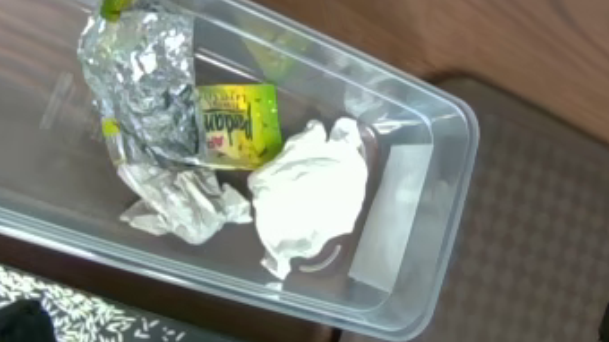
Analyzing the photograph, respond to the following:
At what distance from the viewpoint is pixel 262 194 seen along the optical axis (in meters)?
0.348

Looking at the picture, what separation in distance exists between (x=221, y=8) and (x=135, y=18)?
4.1cm

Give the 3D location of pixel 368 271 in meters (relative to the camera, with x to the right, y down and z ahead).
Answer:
(0.040, 0.061, 0.365)

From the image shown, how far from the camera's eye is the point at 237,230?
1.204 feet

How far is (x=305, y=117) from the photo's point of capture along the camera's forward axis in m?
0.385

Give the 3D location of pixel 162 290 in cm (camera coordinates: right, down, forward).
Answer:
(-8.4, 7.0, 35.6)

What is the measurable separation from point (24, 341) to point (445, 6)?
398 millimetres

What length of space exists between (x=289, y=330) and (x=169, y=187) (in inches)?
5.09

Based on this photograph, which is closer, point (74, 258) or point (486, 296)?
point (74, 258)

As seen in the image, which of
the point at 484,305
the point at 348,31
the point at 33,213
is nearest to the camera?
the point at 33,213

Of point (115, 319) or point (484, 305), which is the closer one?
point (115, 319)

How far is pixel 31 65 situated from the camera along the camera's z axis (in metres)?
0.332

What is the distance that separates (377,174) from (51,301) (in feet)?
0.696

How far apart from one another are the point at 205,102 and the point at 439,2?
0.658 feet

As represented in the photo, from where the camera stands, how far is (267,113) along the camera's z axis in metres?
0.369

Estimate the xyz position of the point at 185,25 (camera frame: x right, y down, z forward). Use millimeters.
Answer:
(-59, -72, 287)

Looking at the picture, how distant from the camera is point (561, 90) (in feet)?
1.523

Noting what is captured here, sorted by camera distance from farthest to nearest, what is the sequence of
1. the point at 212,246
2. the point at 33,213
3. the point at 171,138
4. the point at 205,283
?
the point at 212,246 > the point at 33,213 > the point at 171,138 > the point at 205,283

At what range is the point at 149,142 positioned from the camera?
29.5 cm

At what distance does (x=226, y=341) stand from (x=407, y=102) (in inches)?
7.14

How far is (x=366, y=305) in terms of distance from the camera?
0.334 m

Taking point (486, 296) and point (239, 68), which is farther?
point (486, 296)

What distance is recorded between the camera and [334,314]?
0.975 ft
